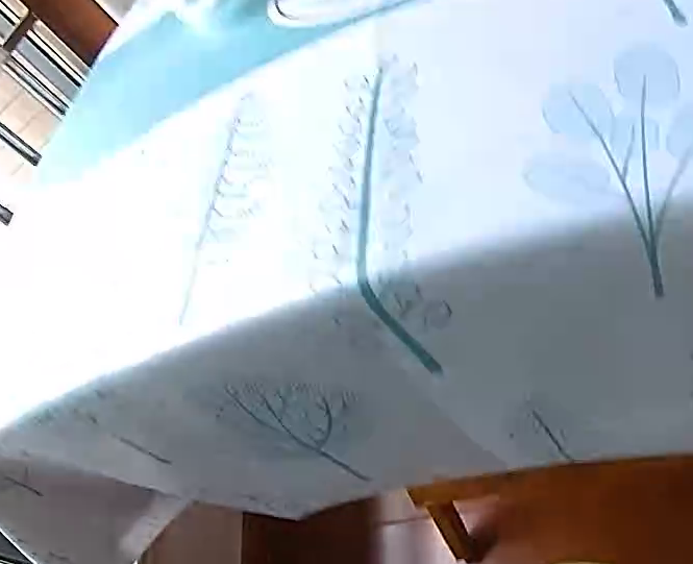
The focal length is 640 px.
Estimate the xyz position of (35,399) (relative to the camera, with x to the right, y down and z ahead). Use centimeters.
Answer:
(-16.5, 4.8, 30.3)

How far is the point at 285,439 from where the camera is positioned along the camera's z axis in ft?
0.991

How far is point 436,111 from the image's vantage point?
246 millimetres

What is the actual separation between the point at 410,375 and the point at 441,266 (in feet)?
0.206

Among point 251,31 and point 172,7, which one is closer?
point 251,31

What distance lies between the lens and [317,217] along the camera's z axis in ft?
0.802

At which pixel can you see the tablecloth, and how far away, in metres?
(603,95), 0.207 metres

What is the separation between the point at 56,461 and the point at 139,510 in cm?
12.2

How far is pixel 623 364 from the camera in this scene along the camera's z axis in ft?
0.750

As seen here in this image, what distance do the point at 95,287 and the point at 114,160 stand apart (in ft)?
0.403

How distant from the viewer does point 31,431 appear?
1.028 ft

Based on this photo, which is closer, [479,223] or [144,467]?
[479,223]

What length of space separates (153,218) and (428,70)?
0.153 m

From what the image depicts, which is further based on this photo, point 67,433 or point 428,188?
point 67,433

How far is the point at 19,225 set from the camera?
0.467 meters

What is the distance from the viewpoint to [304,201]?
0.837 ft

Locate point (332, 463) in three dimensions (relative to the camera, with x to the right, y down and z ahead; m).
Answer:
(-0.008, 0.094, 0.324)

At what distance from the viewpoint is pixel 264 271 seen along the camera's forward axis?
244 mm
